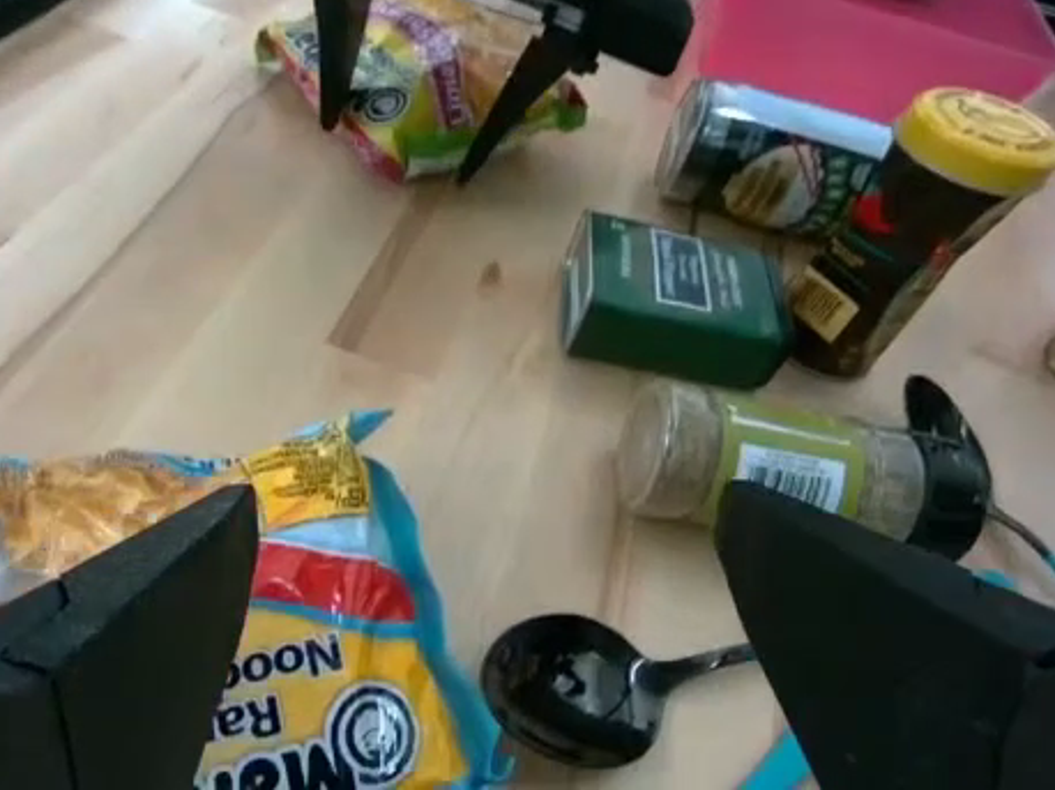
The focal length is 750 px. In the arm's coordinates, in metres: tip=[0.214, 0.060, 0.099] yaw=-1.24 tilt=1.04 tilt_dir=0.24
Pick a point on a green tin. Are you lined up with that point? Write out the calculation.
Green tin: at (671, 302)
Where the gripper would land if it went straight down: (414, 692)
Gap right in the picture ≈ 0.096 m
Gap up in the picture ≈ 0.144 m
Picture right, in the arm's axes = (cos(yaw), sin(yaw)) = (cos(-1.24), sin(-1.24)) = (0.325, -0.946)
Picture up, in the arm's axes = (-sin(yaw), cos(yaw)) = (0.946, 0.325)
Move = gap right * picture right + gap up * picture up = 0.096 * (0.325, -0.946) + 0.144 * (0.946, 0.325) = (0.167, -0.044) m
New position = tip + move = (0.214, 0.060) + (0.167, -0.044) = (0.381, 0.016) m
Distance to move = sqrt(0.167^2 + (-0.044)^2) = 0.173 m
Lined up (within 0.02 m)? 0.173 >= 0.02, so no
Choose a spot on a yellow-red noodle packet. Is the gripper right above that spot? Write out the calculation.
Yellow-red noodle packet: at (328, 634)
Where the gripper would land if it went straight down: (414, 692)
Gap right in the picture ≈ -0.021 m
Gap up in the picture ≈ 0.010 m
Picture right, in the arm's axes = (cos(yaw), sin(yaw)) = (cos(-1.24), sin(-1.24)) = (0.325, -0.946)
Picture up, in the arm's axes = (-sin(yaw), cos(yaw)) = (0.946, 0.325)
Move = gap right * picture right + gap up * picture up = -0.021 * (0.325, -0.946) + 0.010 * (0.946, 0.325) = (0.003, 0.023) m
New position = tip + move = (0.214, 0.060) + (0.003, 0.023) = (0.217, 0.083) m
Distance to move = sqrt(0.003^2 + 0.023^2) = 0.023 m
Lined up (within 0.02 m)? 0.023 >= 0.02, so no
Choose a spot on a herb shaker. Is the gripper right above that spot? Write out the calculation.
Herb shaker: at (784, 468)
Where the gripper would land if it went straight down: (414, 692)
Gap right in the picture ≈ 0.111 m
Gap up in the picture ≈ 0.067 m
Picture right, in the arm's axes = (cos(yaw), sin(yaw)) = (cos(-1.24), sin(-1.24)) = (0.325, -0.946)
Picture up, in the arm's axes = (-sin(yaw), cos(yaw)) = (0.946, 0.325)
Move = gap right * picture right + gap up * picture up = 0.111 * (0.325, -0.946) + 0.067 * (0.946, 0.325) = (0.099, -0.083) m
New position = tip + move = (0.214, 0.060) + (0.099, -0.083) = (0.313, -0.023) m
Distance to move = sqrt(0.099^2 + (-0.083)^2) = 0.129 m
Lined up (within 0.02 m)? 0.129 >= 0.02, so no
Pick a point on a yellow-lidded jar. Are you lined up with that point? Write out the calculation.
Yellow-lidded jar: at (924, 215)
Where the gripper would land if it went straight down: (414, 692)
Gap right in the picture ≈ 0.168 m
Gap up in the picture ≈ 0.147 m
Picture right, in the arm's axes = (cos(yaw), sin(yaw)) = (cos(-1.24), sin(-1.24)) = (0.325, -0.946)
Picture up, in the arm's axes = (-sin(yaw), cos(yaw)) = (0.946, 0.325)
Move = gap right * picture right + gap up * picture up = 0.168 * (0.325, -0.946) + 0.147 * (0.946, 0.325) = (0.194, -0.111) m
New position = tip + move = (0.214, 0.060) + (0.194, -0.111) = (0.408, -0.051) m
Distance to move = sqrt(0.194^2 + (-0.111)^2) = 0.224 m
Lined up (within 0.02 m)? 0.224 >= 0.02, so no
